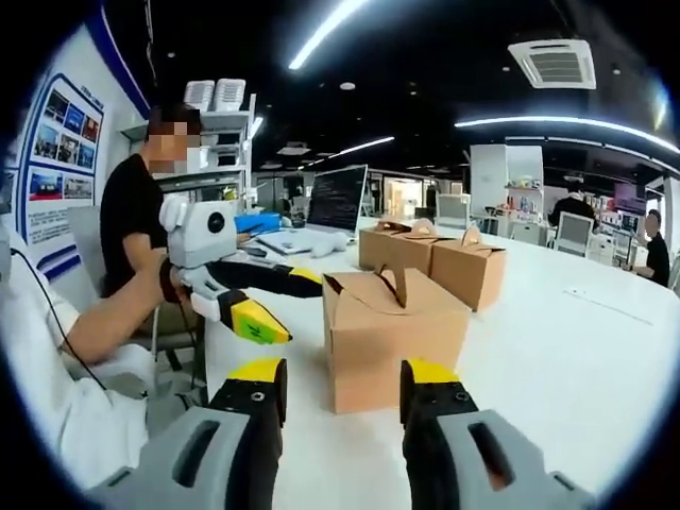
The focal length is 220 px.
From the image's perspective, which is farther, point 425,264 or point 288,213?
point 288,213

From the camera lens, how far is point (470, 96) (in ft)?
8.039

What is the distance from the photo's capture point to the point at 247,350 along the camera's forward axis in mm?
214

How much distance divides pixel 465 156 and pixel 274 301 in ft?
19.333

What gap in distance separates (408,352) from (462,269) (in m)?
0.214

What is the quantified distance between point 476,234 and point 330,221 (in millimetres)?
593

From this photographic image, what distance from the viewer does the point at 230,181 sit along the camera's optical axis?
262.2cm

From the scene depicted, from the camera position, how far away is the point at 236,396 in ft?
0.204

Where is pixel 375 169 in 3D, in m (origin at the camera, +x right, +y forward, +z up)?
(0.831, 5.446, 2.234)

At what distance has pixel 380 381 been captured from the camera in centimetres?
13.4

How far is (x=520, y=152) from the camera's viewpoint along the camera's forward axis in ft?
9.110

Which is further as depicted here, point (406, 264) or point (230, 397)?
point (406, 264)

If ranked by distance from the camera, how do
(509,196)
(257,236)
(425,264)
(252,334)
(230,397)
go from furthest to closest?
(509,196) → (257,236) → (425,264) → (252,334) → (230,397)

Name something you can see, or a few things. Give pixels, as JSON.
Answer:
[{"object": "white table", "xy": [595, 361]}]

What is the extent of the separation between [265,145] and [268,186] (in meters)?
1.223

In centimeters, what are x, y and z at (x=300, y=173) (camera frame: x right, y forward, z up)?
(-121.5, 590.0, 230.3)

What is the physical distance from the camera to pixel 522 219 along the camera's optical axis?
2.542 metres

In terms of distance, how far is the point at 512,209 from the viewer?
2.862 meters
